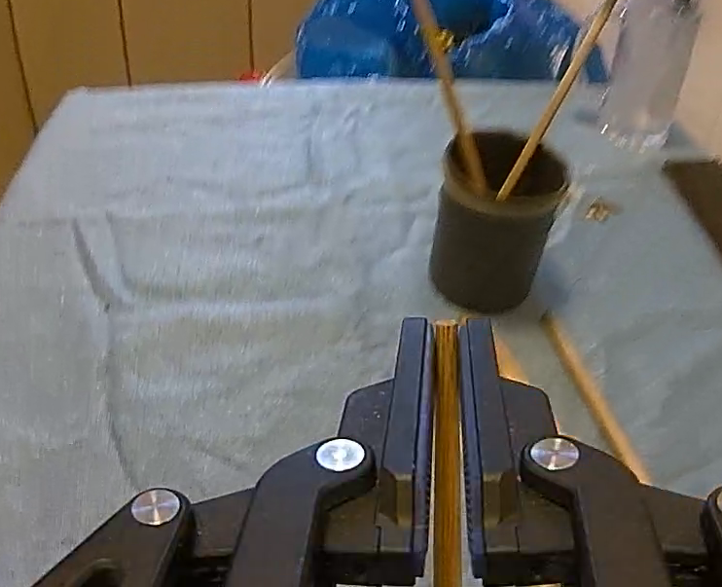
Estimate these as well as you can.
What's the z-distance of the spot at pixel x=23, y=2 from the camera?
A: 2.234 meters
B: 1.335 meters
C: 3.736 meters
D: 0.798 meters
B
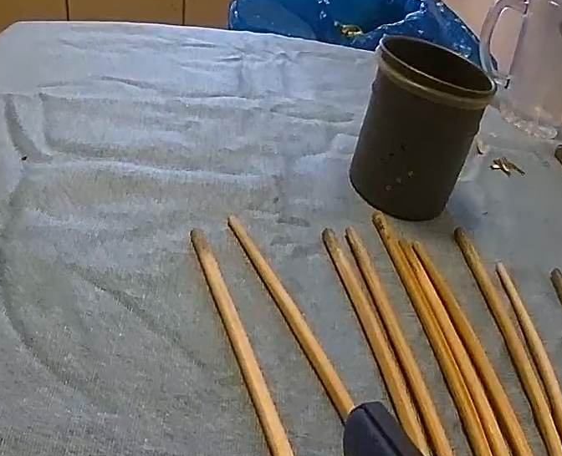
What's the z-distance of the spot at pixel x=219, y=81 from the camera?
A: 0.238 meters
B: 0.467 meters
B
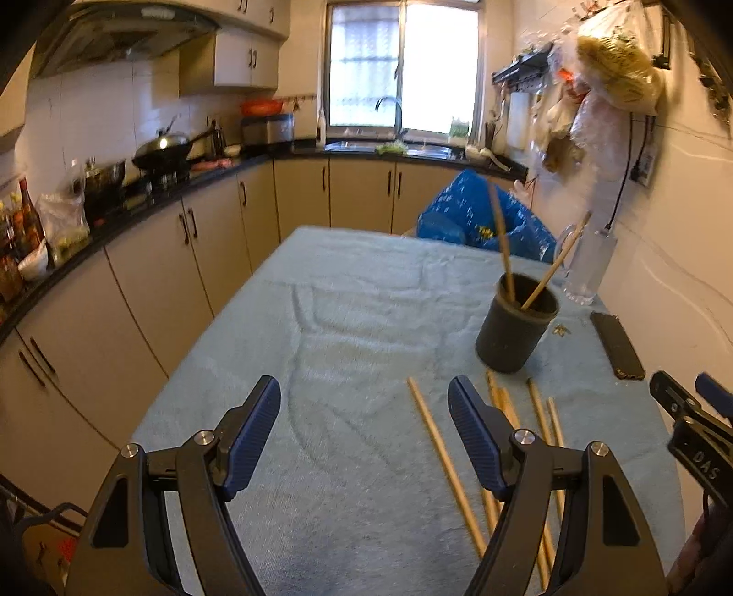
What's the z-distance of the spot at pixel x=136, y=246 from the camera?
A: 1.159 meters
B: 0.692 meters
B
